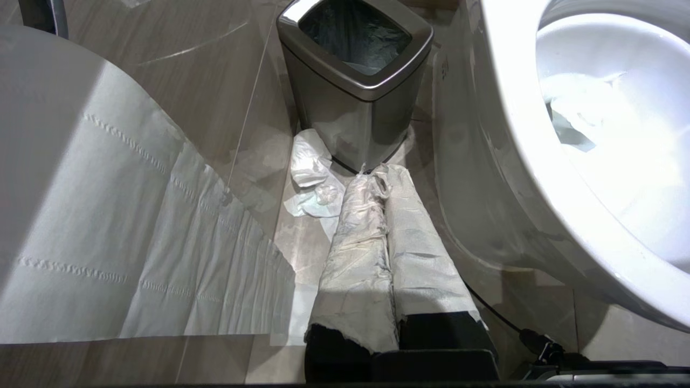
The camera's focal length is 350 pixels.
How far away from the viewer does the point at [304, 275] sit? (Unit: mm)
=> 687 millimetres
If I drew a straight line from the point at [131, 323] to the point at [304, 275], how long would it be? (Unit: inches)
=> 21.3 inches
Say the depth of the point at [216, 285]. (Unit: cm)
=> 24.0 centimetres
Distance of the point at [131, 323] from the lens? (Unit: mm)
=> 153 millimetres
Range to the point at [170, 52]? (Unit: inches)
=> 12.0 inches
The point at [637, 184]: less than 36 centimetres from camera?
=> no
